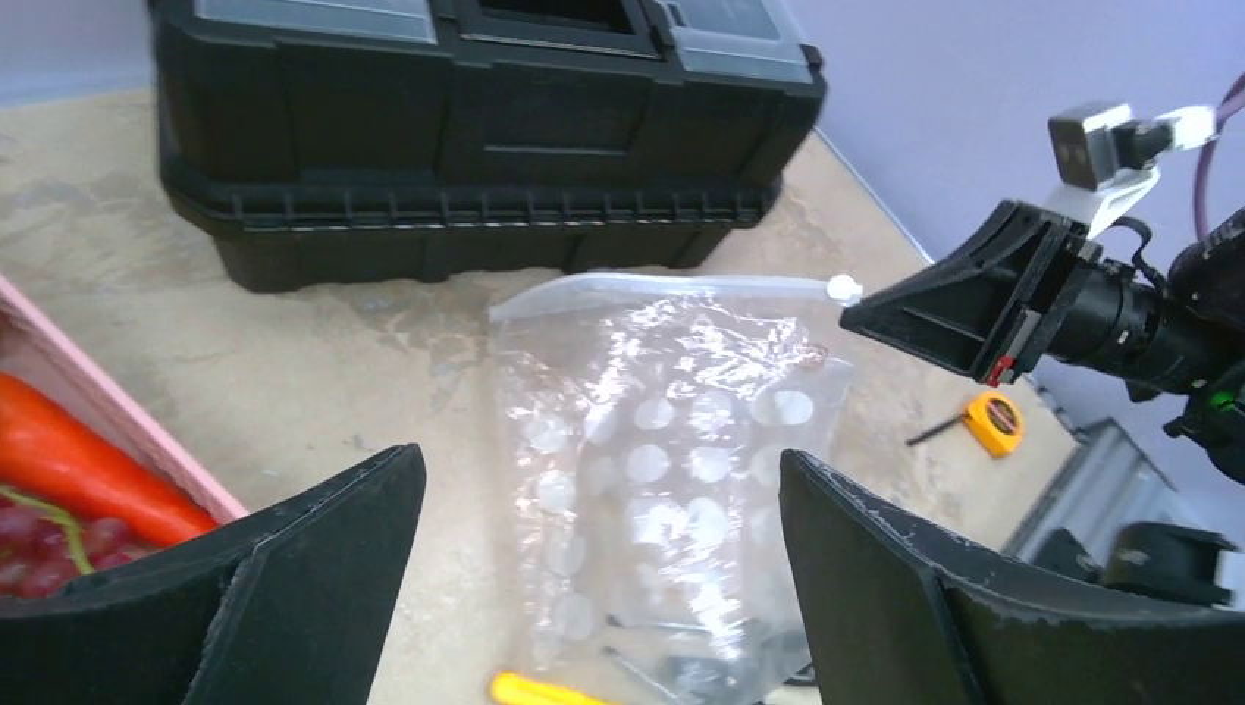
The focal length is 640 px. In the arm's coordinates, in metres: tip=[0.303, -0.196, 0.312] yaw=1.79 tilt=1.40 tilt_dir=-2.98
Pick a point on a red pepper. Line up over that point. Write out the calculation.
Red pepper: at (62, 463)
Spot straight below the gripper: (455, 633)
Error right in the image ≈ -0.214 m
Error up in the image ≈ 0.064 m
Image right, in the arm's axes = (cos(yaw), sin(yaw)) = (cos(1.79), sin(1.79)) = (-0.217, 0.976)
Image up, in the arm's axes = (-sin(yaw), cos(yaw)) = (-0.976, -0.217)
Move = error right × image right + error up × image up = -0.214 × (-0.217, 0.976) + 0.064 × (-0.976, -0.217) = (-0.016, -0.223) m
New position = tip + move = (0.303, -0.196) + (-0.016, -0.223) = (0.287, -0.419) m
Distance to move = √((-0.016)² + (-0.223)²) = 0.224 m
Already lined up (within 0.02 m)? 0.224 ≥ 0.02, so no
